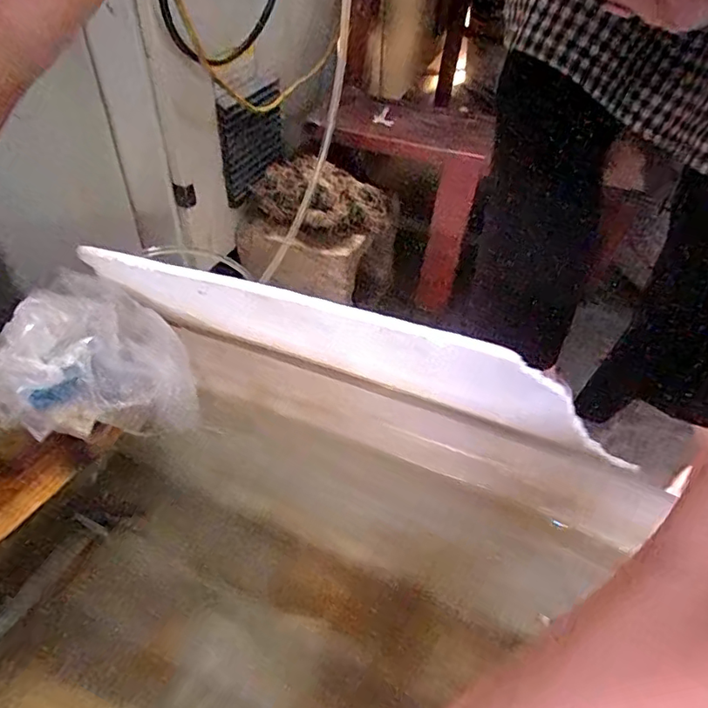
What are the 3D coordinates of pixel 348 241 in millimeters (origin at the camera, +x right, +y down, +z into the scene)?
(-8, -160, 784)

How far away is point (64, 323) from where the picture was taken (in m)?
0.489

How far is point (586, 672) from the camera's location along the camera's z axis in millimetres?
201

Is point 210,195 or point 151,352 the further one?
point 210,195

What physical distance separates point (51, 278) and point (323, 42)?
0.522m

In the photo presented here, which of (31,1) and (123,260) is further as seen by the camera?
(123,260)

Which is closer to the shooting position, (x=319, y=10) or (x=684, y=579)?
(x=684, y=579)

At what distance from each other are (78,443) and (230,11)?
512mm

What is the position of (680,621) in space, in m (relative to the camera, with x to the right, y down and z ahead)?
(0.108, 0.089, 0.183)

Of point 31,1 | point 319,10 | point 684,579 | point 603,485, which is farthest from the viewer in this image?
point 319,10

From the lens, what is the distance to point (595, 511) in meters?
0.460

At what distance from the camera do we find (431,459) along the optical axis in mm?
521

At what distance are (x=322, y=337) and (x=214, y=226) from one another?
1.192 ft

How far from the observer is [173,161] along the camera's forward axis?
2.226ft

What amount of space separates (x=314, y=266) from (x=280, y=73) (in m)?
0.277

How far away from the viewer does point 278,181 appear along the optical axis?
803 millimetres

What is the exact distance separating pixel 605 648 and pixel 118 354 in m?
0.451

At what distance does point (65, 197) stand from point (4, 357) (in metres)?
0.285

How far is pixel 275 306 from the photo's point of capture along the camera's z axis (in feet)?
1.475

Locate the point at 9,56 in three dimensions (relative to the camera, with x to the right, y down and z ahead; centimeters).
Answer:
(-17.9, -15.5, 28.7)

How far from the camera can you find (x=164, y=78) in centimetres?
62.2

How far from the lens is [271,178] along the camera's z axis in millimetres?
806

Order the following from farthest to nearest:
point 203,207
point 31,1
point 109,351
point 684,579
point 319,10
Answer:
point 319,10, point 203,207, point 109,351, point 31,1, point 684,579
